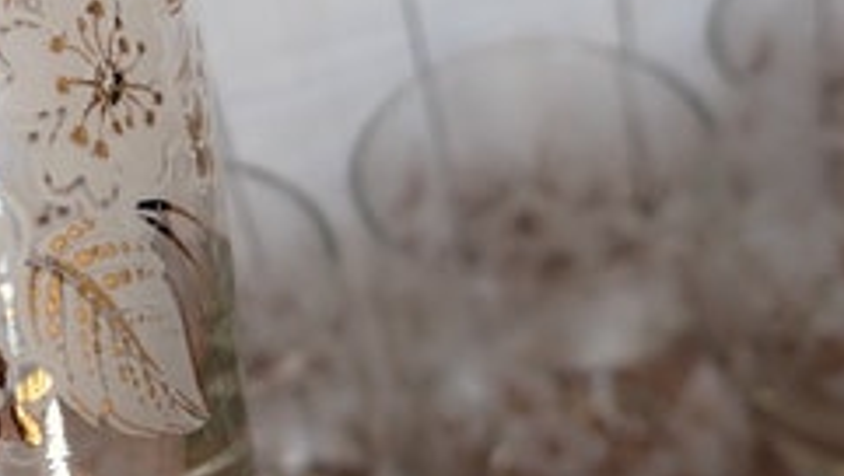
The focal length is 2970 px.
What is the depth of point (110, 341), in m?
0.329
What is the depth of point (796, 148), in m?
0.551
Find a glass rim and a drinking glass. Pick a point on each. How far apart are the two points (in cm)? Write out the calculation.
Glass rim: at (495, 54), depth ~ 54.2 cm
Drinking glass: at (558, 320), depth ~ 55.4 cm
Offset across the image ~ 5.1 cm
Depth offset = 55.4 - 54.2 = 1.2 cm
Straight-line distance = sqrt(offset across the image**2 + depth offset**2) = sqrt(5.1**2 + 1.2**2) = 5.2 cm
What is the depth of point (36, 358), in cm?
32.4
